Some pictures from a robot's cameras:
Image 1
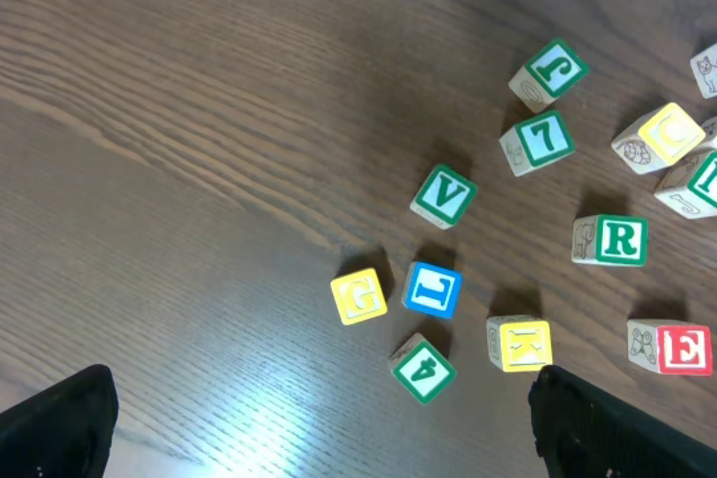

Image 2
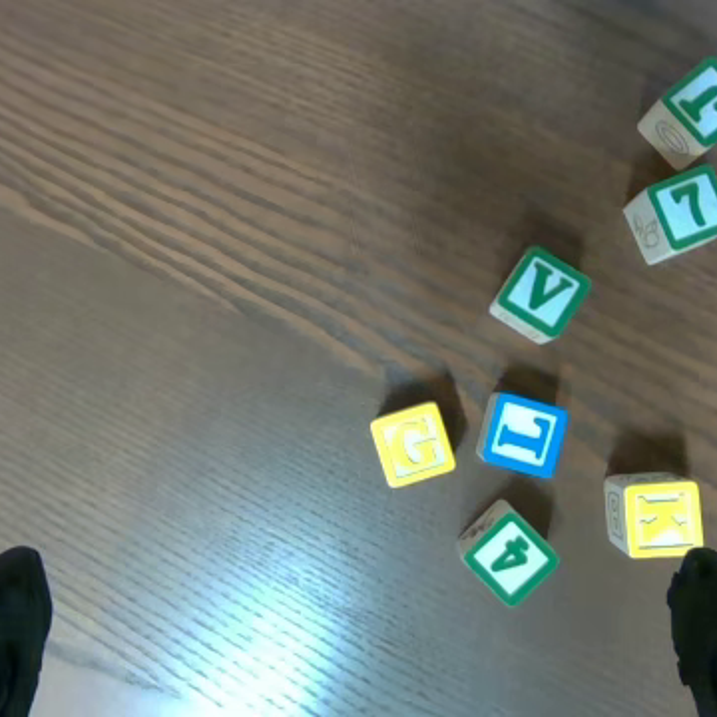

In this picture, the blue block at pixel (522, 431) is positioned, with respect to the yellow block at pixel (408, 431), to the right.
